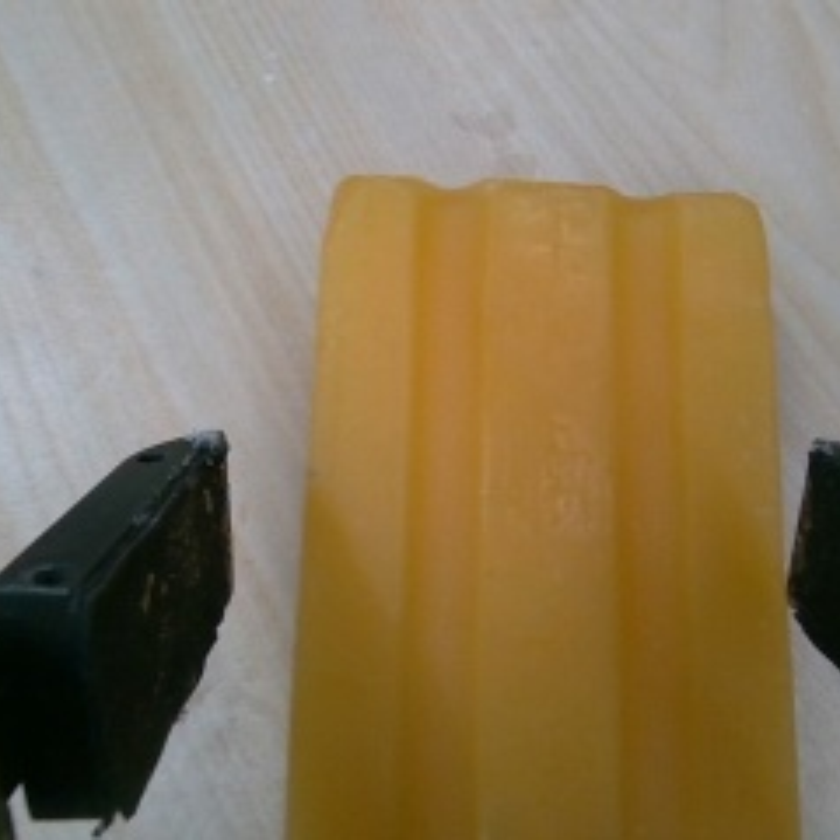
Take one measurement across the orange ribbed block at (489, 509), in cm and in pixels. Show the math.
True size ≈ 7.1 cm
Edge pixels: (309, 509), (778, 509)
Size in the image = 778 - 309 = 469 px
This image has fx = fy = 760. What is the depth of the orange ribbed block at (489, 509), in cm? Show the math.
Depth = focal length × true size / size in the image = 760 × 7.1 / 469 = 11.5 cm
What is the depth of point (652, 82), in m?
0.159
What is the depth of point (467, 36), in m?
0.159
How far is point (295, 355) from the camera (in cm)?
14.6
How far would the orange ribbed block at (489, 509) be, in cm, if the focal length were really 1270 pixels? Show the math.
Depth = focal length × true size / size in the image = 1270 × 7.1 / 469 = 19.2 cm
